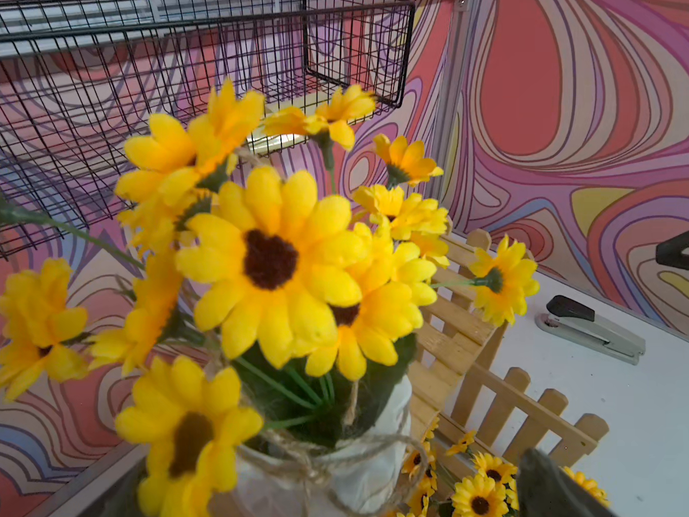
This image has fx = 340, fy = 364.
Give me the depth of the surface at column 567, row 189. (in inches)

27.2

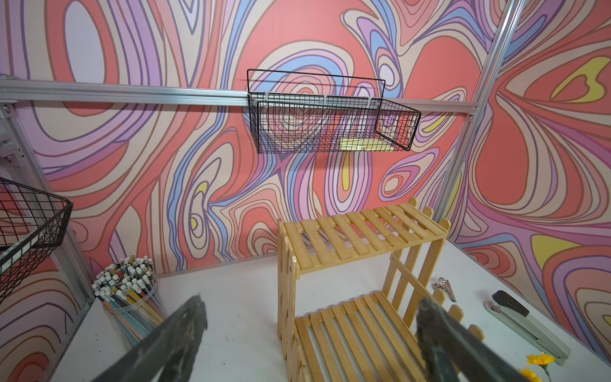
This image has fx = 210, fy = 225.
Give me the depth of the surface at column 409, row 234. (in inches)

14.3

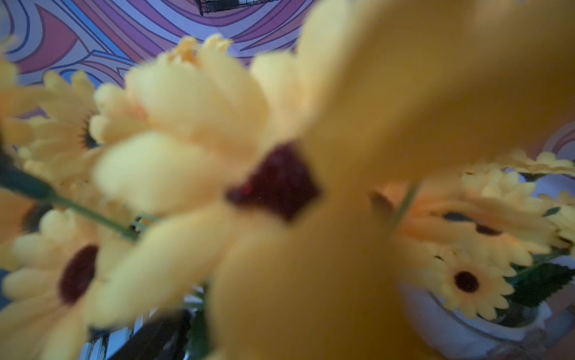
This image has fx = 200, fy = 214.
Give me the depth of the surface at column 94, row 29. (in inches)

14.9

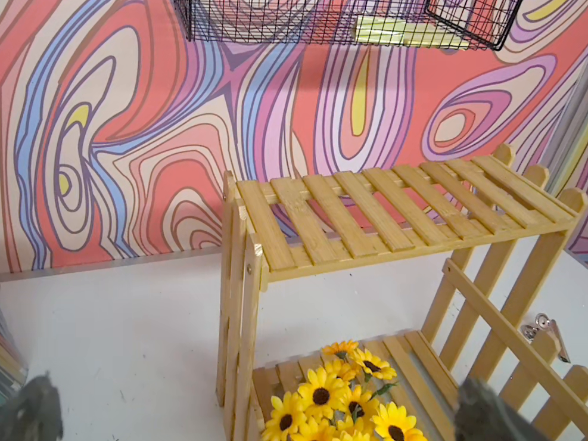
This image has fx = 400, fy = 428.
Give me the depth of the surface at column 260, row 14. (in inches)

20.9

